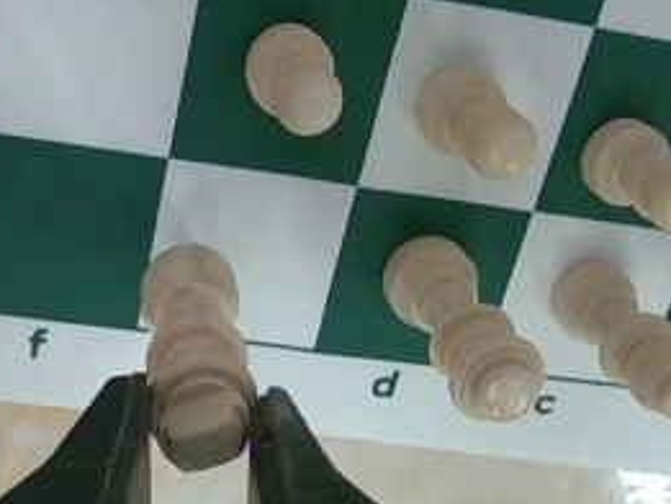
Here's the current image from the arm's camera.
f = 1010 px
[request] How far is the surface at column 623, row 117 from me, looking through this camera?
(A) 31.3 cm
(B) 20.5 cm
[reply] B
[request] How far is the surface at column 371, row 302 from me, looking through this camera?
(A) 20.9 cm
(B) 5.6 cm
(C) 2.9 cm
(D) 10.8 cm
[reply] A
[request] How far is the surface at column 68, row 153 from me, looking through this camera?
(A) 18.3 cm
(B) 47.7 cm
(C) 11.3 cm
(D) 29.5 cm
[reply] A
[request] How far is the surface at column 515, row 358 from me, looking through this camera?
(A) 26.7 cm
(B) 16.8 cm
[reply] B
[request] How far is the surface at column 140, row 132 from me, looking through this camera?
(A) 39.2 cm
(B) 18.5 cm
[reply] B
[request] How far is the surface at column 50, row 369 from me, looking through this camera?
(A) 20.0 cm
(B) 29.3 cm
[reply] A
